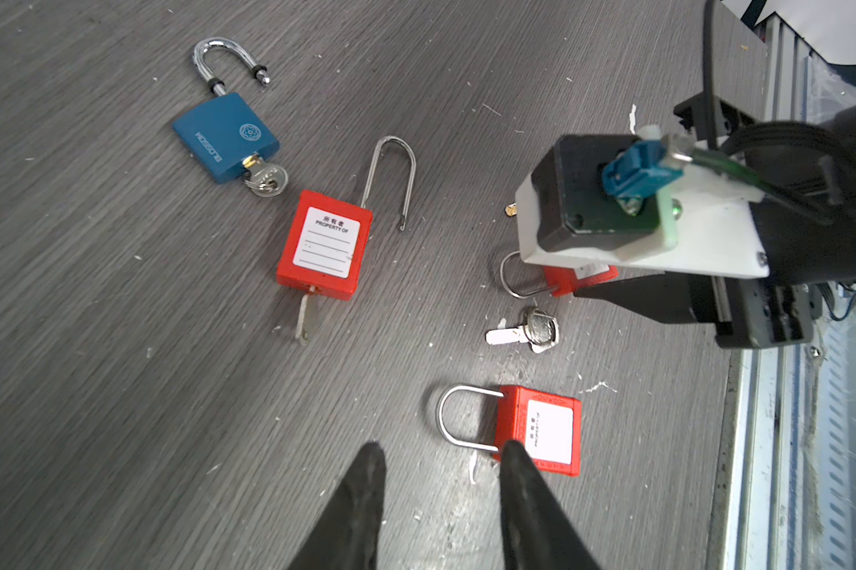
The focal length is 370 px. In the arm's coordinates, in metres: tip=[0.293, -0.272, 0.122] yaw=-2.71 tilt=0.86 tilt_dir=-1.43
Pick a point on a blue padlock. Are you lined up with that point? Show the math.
Blue padlock: at (227, 135)
Spot straight below the gripper: (366, 432)
Error right in the image ≈ -0.084 m
Error up in the image ≈ 0.136 m
Image right, in the arm's axes = (cos(yaw), sin(yaw)) = (cos(-2.71), sin(-2.71)) = (-0.908, -0.418)
Image up, in the arm's axes = (-sin(yaw), cos(yaw)) = (0.418, -0.908)
Move = error right × image right + error up × image up = -0.084 × (-0.908, -0.418) + 0.136 × (0.418, -0.908) = (0.133, -0.088) m
Goal = tip + move = (0.293, -0.272) + (0.133, -0.088) = (0.426, -0.360) m
Distance to move = √(0.133² + (-0.088)²) = 0.159 m
Lined up (within 0.02 m)? 0.159 ≥ 0.02, so no
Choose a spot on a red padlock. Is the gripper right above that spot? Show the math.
Red padlock: at (324, 243)
Spot straight below the gripper: (366, 432)
Error right in the image ≈ -0.030 m
Error up in the image ≈ 0.084 m
Image right, in the arm's axes = (cos(yaw), sin(yaw)) = (cos(-2.71), sin(-2.71)) = (-0.908, -0.418)
Image up, in the arm's axes = (-sin(yaw), cos(yaw)) = (0.418, -0.908)
Move = error right × image right + error up × image up = -0.030 × (-0.908, -0.418) + 0.084 × (0.418, -0.908) = (0.062, -0.064) m
Goal = tip + move = (0.293, -0.272) + (0.062, -0.064) = (0.355, -0.336) m
Distance to move = √(0.062² + (-0.064)²) = 0.089 m
Lined up (within 0.02 m)? 0.089 ≥ 0.02, so no
